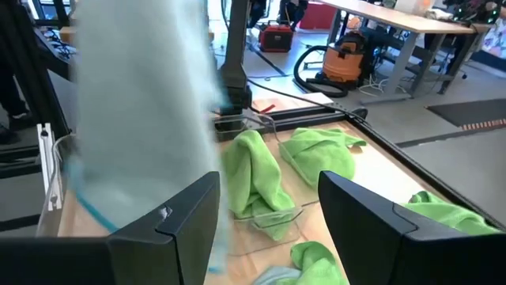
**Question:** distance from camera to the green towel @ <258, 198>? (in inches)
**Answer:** 17.7 inches

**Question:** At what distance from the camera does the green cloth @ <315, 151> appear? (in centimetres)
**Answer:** 56.8 centimetres

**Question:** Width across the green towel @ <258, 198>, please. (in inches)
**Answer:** 3.8 inches

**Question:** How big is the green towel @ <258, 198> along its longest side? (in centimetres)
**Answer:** 17.5 centimetres

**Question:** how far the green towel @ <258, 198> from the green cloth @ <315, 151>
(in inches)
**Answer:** 7.4 inches

